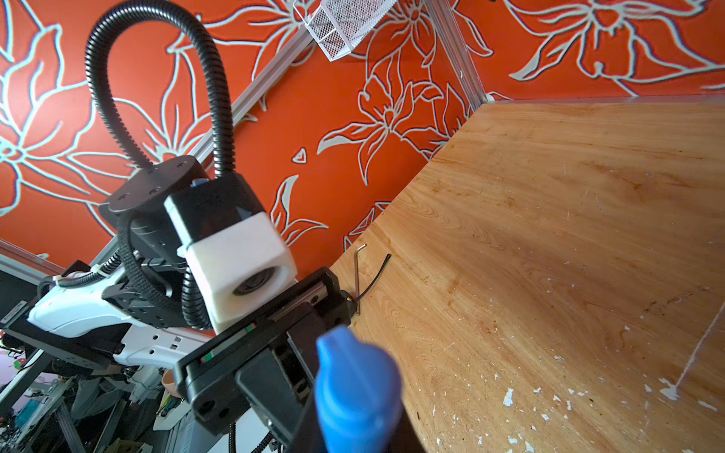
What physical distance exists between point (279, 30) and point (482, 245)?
0.587 m

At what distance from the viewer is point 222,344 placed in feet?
0.459

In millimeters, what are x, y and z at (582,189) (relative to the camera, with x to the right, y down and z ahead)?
(364, -45, 403)

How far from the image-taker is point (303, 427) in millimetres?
63

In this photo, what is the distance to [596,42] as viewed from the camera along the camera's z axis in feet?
1.466

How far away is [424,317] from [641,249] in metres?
0.297

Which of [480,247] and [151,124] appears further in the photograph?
[151,124]

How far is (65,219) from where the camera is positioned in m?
0.530

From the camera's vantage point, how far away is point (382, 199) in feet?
2.551

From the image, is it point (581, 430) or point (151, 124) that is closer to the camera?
point (581, 430)

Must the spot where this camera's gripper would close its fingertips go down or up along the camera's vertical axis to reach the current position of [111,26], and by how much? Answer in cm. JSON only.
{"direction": "up", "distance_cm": 14.9}

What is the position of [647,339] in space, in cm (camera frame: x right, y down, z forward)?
(31.0, 11.9, 26.8)

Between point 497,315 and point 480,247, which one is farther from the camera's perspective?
point 480,247

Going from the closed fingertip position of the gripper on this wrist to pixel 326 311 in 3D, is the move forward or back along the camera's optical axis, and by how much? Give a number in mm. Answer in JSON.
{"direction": "forward", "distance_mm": 81}

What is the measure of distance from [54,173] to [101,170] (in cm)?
7.5

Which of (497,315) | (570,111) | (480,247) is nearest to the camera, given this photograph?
(497,315)

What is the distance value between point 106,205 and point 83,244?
23.01 inches

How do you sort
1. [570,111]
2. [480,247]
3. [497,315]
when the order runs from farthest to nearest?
[570,111], [480,247], [497,315]

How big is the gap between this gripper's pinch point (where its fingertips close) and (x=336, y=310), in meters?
0.087

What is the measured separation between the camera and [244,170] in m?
0.614

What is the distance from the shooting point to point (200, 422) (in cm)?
13.0

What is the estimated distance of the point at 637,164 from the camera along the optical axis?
0.373m

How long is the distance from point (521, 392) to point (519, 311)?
0.315 ft

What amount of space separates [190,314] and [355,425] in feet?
0.393

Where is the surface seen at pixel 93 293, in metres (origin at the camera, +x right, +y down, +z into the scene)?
(-0.277, 0.074, 0.269)

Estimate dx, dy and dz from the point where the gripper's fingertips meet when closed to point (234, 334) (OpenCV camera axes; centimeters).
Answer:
(-6.6, 1.0, 4.9)

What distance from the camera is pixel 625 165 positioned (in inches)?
15.08
